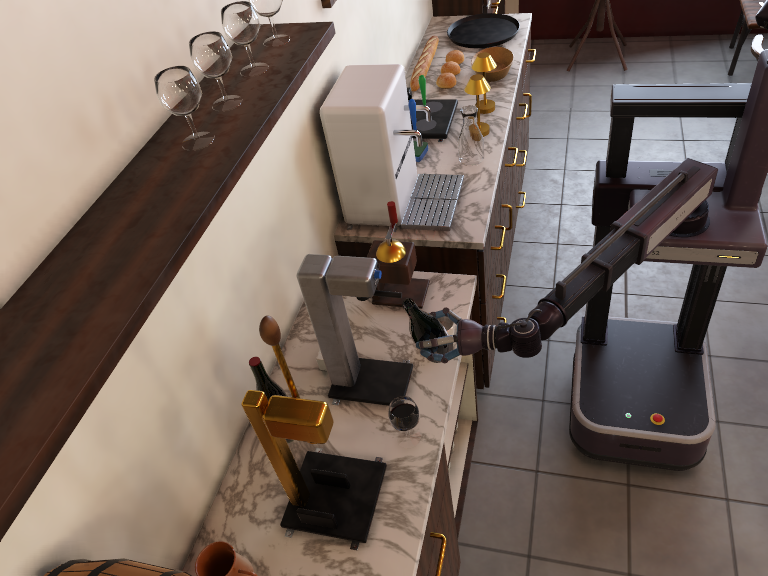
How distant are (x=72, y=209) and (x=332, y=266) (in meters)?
0.572

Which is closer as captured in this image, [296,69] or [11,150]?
[11,150]

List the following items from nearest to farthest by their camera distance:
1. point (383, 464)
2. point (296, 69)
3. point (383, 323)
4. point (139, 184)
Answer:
point (139, 184) < point (296, 69) < point (383, 464) < point (383, 323)

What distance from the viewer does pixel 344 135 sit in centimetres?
200.8

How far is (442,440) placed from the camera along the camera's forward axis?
63.85 inches

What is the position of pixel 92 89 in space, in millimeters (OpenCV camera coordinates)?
(-495, -337, 1096)

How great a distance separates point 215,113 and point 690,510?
2093 mm

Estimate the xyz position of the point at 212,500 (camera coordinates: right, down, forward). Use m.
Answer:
(-0.424, 0.525, 1.594)

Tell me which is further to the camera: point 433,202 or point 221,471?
point 433,202

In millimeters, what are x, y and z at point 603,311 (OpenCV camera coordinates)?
(831, 89, 2445)

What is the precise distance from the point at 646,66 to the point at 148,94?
4.194m

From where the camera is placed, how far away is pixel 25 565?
3.390 feet

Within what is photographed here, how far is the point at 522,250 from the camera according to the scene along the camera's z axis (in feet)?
11.099

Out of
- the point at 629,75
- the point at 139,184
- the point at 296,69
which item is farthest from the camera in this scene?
the point at 629,75

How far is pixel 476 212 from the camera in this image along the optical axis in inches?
87.98

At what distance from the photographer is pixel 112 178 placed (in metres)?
1.161

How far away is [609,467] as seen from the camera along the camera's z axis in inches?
96.92

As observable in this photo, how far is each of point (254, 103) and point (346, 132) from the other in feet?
2.379

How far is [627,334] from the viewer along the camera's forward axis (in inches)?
101.73

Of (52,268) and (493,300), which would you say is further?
(493,300)

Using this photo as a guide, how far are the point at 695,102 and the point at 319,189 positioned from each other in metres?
1.141

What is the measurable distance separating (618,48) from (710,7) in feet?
2.590

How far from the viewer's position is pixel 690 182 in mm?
1736
